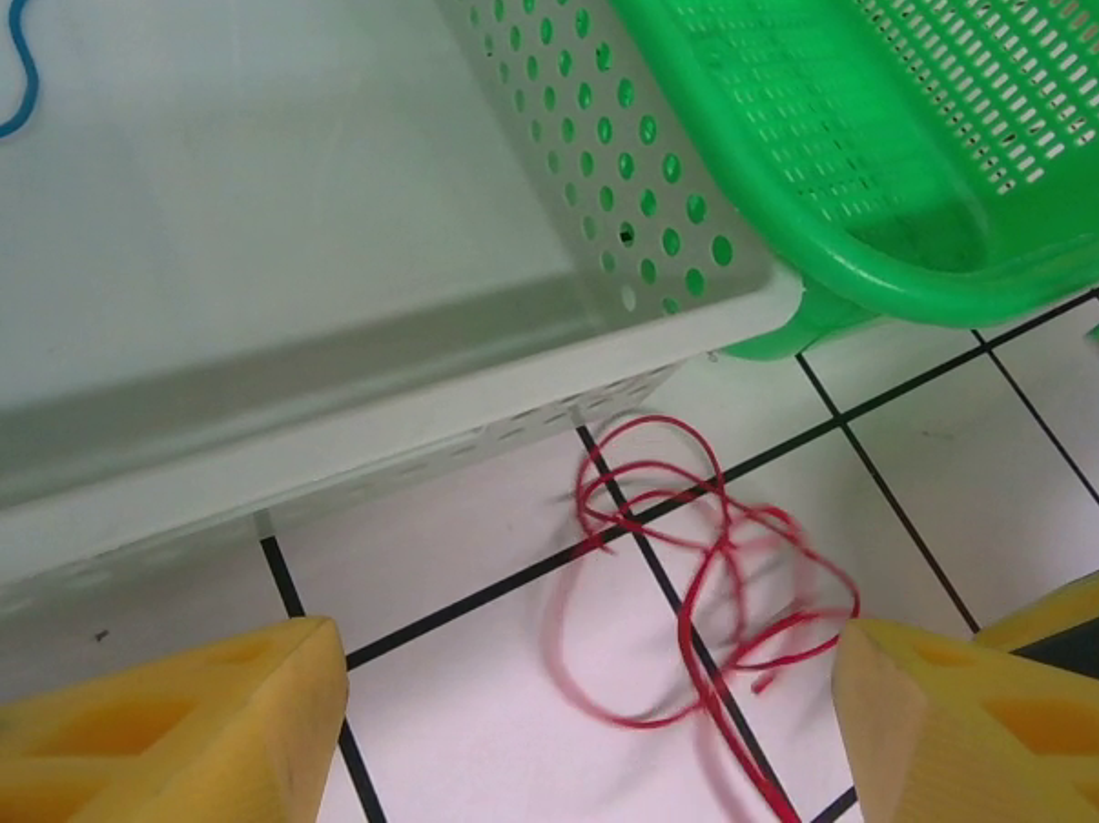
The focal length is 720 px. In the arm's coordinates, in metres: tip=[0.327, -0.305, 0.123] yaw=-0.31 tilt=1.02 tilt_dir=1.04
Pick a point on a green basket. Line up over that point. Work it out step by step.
Green basket: at (934, 122)
Spot straight below the gripper: (442, 723)
Error right in the image ~ 0.218 m
Error up in the image ~ 0.284 m
Image right, in the arm's axes = (cos(yaw), sin(yaw)) = (cos(-0.31), sin(-0.31)) = (0.952, -0.305)
Image up, in the arm's axes = (-sin(yaw), cos(yaw)) = (0.305, 0.952)
Move = error right * image right + error up * image up = 0.218 * (0.952, -0.305) + 0.284 * (0.305, 0.952) = (0.294, 0.204) m
New position = tip + move = (0.327, -0.305) + (0.294, 0.204) = (0.621, -0.101) m
Length of the move = sqrt(0.294**2 + 0.204**2) = 0.358 m
Lined up to begin with (within 0.02 m)? 0.358 >= 0.02, so no
